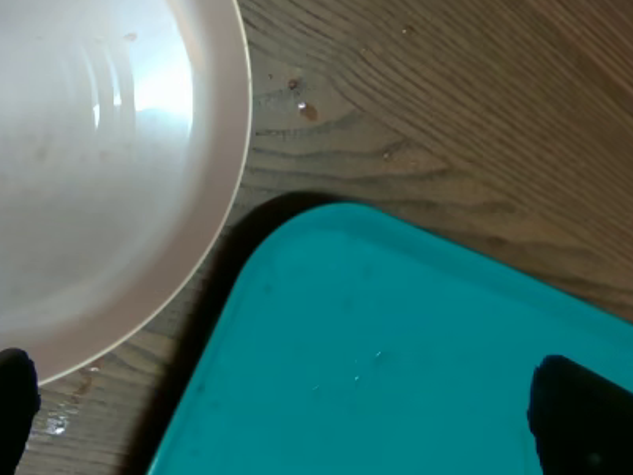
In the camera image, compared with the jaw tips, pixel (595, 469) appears lower.
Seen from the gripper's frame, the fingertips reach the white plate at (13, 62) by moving 9 cm to the left, 4 cm up and 10 cm forward.
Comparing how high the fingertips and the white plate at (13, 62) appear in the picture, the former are lower.
